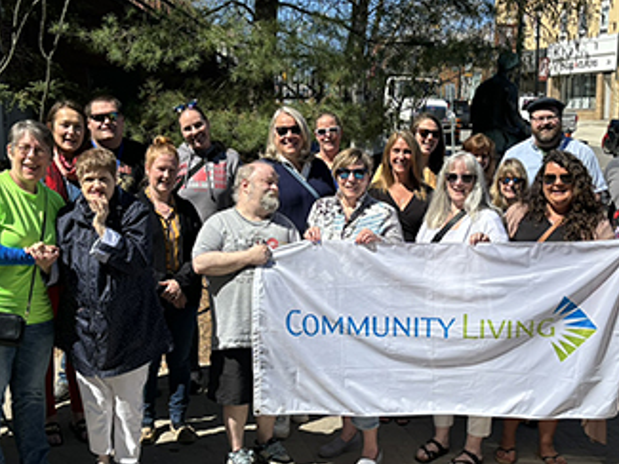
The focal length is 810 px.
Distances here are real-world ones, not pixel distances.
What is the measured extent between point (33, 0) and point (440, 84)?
525cm

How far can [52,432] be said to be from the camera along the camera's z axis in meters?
5.30

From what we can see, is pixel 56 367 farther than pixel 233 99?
No

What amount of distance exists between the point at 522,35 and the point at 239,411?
708 cm

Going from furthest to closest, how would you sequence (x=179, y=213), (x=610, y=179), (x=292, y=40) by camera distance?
(x=292, y=40)
(x=610, y=179)
(x=179, y=213)

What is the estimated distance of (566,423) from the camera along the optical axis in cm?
585

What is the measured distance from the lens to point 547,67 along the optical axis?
39.8ft

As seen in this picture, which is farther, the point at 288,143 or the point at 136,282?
the point at 288,143

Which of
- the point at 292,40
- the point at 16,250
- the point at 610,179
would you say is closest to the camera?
the point at 16,250

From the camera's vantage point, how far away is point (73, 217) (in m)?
4.39

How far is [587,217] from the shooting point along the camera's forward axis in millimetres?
4718

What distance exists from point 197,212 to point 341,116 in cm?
374

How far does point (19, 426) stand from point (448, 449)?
258 cm

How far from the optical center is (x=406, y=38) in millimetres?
10059

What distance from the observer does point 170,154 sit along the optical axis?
5081 mm

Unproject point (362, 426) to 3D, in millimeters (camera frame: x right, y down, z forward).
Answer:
(318, 1164, 4774)

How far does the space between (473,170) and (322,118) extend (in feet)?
4.33

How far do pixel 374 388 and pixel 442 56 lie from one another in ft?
19.4

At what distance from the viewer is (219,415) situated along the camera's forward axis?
5.86 meters

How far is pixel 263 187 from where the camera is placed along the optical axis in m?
4.57

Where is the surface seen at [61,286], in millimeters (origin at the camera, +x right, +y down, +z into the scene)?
(-1353, 300, 4495)

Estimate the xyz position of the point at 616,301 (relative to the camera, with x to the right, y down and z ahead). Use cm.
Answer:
(177, 40, 460)

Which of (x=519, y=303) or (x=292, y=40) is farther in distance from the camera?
(x=292, y=40)
